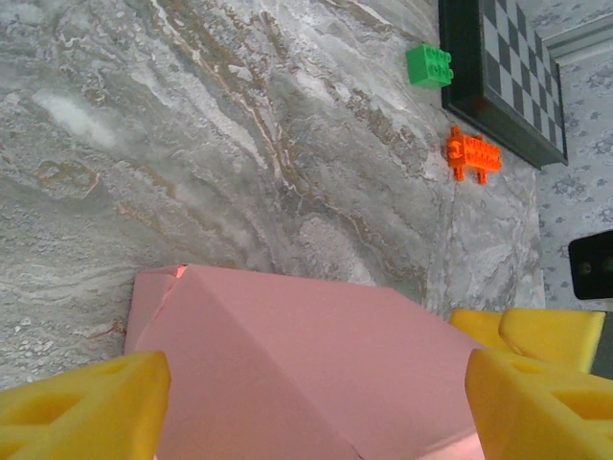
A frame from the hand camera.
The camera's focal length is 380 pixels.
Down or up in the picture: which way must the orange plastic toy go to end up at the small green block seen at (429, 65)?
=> Up.
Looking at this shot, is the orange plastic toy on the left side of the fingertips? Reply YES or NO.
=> NO.
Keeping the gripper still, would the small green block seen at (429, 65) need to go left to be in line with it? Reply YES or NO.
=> YES.
